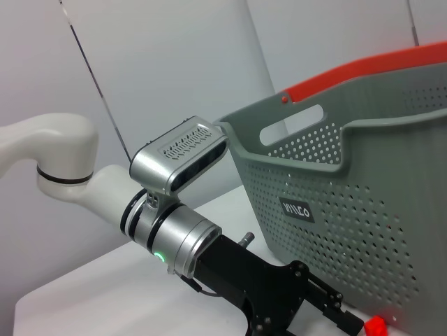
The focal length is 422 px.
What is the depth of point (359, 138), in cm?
28.7
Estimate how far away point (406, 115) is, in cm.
56.8
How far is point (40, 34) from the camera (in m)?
0.762
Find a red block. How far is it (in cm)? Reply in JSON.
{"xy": [375, 326], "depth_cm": 37.0}
